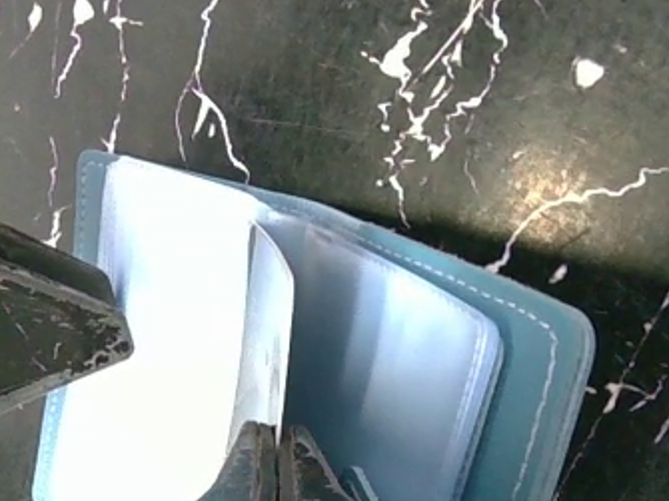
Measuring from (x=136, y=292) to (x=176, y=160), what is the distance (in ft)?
0.11

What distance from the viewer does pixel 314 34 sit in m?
0.17

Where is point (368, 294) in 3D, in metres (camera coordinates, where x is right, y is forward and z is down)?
(0.006, 0.155, 0.009)

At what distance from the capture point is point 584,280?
138 mm

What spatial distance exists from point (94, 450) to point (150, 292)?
52mm

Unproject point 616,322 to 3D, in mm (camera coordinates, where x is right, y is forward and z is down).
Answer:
(48, 135, 12)

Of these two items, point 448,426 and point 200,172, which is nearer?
point 448,426

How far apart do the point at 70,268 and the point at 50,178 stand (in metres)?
0.04

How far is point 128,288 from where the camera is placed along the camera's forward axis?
0.20 meters

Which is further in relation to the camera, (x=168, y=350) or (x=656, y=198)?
(x=168, y=350)

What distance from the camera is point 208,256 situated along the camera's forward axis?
182 mm

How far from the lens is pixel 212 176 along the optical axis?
186mm

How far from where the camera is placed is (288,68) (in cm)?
17.2

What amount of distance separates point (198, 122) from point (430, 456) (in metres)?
0.09

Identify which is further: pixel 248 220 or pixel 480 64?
pixel 248 220

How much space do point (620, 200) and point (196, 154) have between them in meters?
0.10

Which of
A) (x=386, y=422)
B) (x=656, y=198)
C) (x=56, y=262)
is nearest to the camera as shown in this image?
(x=656, y=198)

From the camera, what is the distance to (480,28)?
5.78 inches

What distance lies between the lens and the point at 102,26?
8.08 inches

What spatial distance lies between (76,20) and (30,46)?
22 millimetres

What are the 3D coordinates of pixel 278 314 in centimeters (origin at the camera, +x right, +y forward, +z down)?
(-1.2, 16.6, 1.4)

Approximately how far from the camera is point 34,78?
0.22m

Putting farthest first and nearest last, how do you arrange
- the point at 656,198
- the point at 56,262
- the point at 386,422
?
1. the point at 56,262
2. the point at 386,422
3. the point at 656,198
